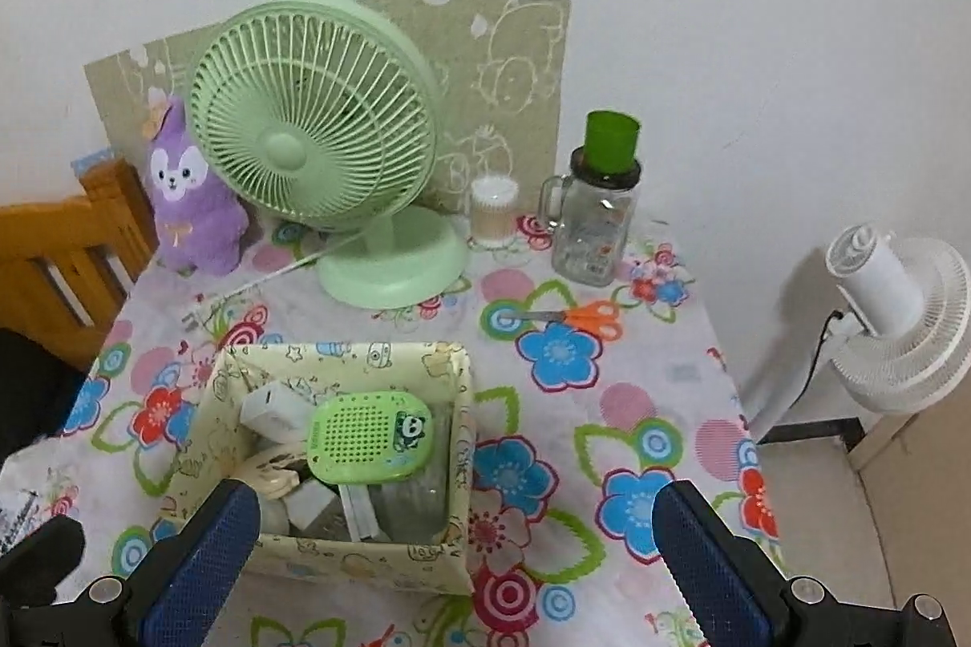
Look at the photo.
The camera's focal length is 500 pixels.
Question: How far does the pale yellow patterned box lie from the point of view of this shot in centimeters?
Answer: about 26.6 centimeters

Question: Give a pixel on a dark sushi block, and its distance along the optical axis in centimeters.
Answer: dark sushi block not visible

